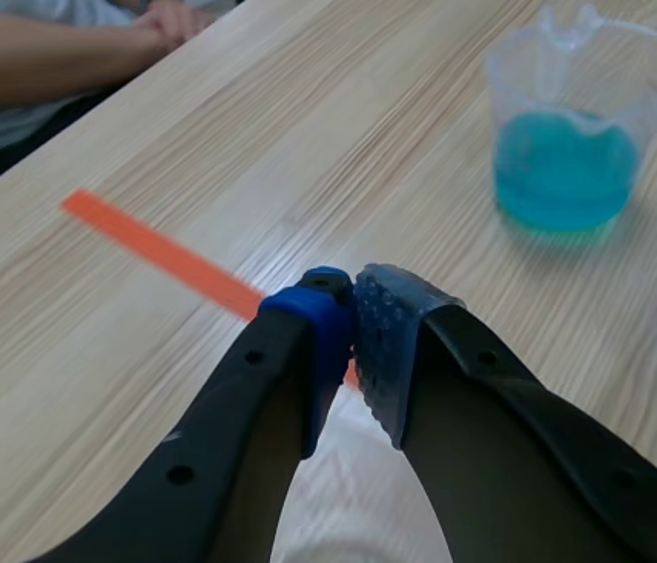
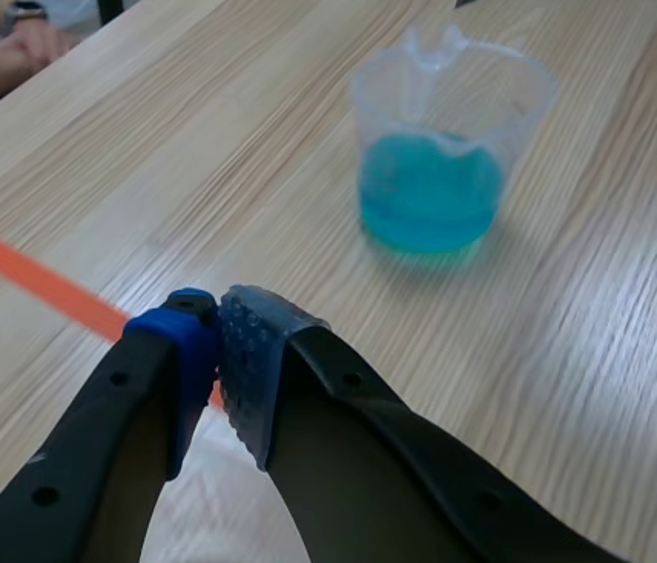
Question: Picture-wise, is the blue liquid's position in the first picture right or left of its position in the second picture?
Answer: right

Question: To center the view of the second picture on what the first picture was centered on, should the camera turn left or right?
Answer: left

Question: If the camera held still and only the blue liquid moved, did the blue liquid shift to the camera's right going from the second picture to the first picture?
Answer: yes

